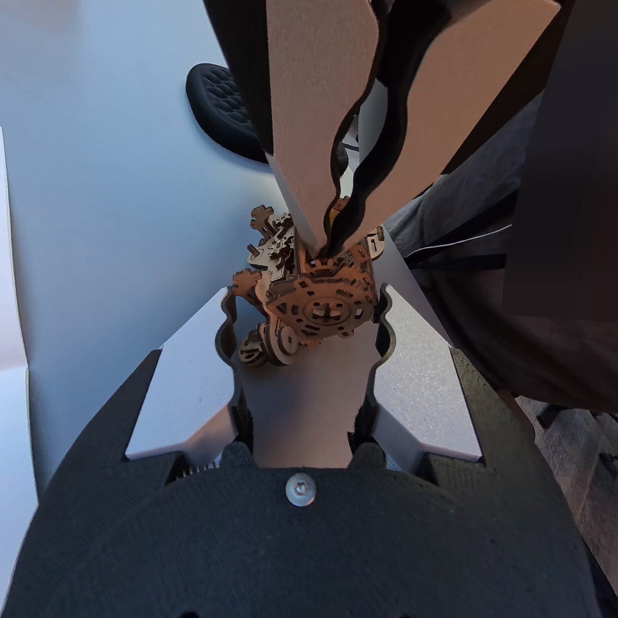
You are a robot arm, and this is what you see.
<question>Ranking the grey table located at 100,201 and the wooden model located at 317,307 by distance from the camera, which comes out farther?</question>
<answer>It's the grey table.</answer>
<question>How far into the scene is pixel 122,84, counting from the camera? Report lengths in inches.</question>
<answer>Somewhere near 8.6 inches.</answer>
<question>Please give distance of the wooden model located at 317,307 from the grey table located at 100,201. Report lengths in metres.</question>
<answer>They're about 0.152 metres apart.</answer>
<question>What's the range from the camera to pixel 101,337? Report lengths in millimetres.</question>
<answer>I'd estimate 127 millimetres.</answer>
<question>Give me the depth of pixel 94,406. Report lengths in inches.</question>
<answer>Estimated at 4.5 inches.</answer>
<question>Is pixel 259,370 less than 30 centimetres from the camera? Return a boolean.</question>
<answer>true</answer>
